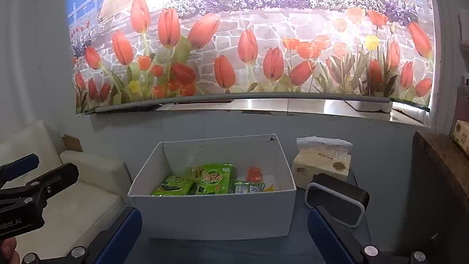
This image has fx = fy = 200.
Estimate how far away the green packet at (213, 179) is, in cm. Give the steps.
Real span: about 7.3 cm
Opposite edges: (200, 179), (231, 179)
Span in pixels = 231 - 200 = 31 px
Depth = focal length * real span / span in pixels = 200 * 7.3 / 31 = 47.1 cm
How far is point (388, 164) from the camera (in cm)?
51.8
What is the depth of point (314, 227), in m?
0.098
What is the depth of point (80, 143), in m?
1.017
